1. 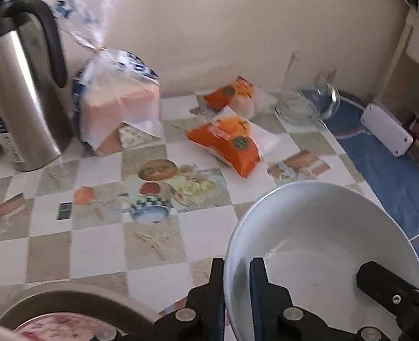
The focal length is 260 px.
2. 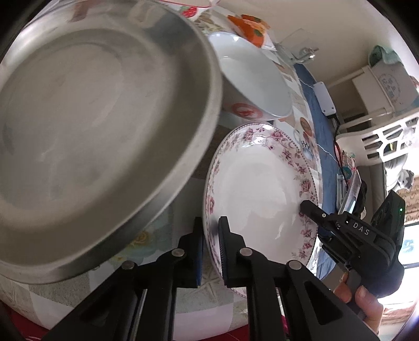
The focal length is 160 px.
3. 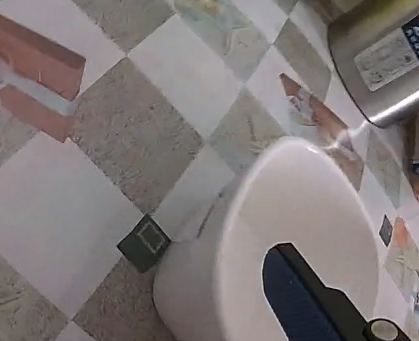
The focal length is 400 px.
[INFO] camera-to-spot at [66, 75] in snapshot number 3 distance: 18.4 cm
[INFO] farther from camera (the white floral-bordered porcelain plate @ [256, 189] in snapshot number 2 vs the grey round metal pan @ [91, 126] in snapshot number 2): The white floral-bordered porcelain plate
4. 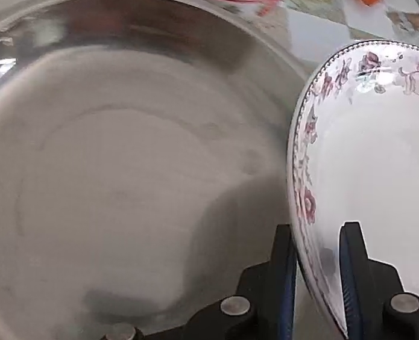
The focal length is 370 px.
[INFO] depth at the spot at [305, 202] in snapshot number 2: 18.5 cm
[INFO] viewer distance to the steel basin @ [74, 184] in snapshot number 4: 17.8 cm
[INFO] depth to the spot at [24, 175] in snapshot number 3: 15.8 cm
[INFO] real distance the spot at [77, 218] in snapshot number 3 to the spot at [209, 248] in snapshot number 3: 6.6 cm
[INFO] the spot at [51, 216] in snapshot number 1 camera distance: 27.8 cm
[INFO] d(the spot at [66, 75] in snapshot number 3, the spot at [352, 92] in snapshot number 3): 28.3 cm
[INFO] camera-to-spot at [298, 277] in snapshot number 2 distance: 5.5 cm
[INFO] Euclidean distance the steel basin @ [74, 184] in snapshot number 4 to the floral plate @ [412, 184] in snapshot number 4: 16.7 cm
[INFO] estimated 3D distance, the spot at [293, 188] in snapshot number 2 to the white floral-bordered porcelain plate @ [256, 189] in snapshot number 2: 6.6 cm
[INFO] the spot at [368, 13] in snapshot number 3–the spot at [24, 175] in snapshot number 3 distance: 33.6 cm
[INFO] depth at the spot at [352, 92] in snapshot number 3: 36.9 cm
